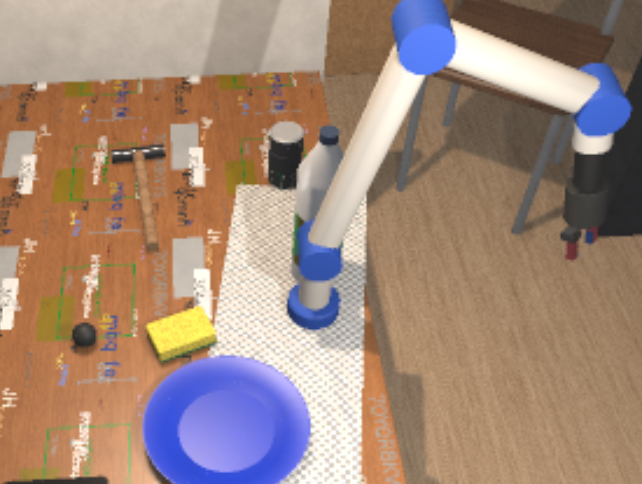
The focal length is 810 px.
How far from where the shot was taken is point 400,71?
107.3 centimetres

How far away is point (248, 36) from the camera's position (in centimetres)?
185.4

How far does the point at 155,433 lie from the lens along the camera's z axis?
3.962 ft

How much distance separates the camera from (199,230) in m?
1.55

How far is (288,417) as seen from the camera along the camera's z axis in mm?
1255

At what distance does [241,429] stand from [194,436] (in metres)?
0.07

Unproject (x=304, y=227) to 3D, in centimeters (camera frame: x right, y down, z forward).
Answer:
(-2.9, -2.1, 132.1)

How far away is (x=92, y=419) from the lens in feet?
4.05

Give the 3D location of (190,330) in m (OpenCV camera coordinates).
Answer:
(-0.220, 0.148, 1.338)

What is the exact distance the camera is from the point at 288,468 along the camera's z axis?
1.18m

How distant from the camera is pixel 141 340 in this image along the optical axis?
53.34 inches

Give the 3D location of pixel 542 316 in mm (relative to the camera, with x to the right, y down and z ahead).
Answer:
(608, 213, 2329)

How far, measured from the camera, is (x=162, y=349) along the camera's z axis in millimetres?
1306
